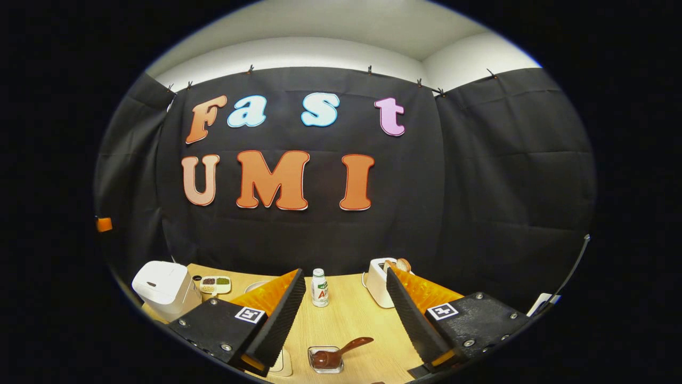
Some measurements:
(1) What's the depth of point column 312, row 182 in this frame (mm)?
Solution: Looks like 792 millimetres.
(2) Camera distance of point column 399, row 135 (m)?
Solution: The depth is 0.851 metres.
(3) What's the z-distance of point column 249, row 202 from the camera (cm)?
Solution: I'd estimate 74.8 centimetres.
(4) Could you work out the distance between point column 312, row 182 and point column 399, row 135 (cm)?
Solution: approx 54.8 centimetres
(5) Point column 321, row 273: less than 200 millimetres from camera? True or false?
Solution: false
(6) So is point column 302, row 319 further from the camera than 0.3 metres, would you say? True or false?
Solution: true
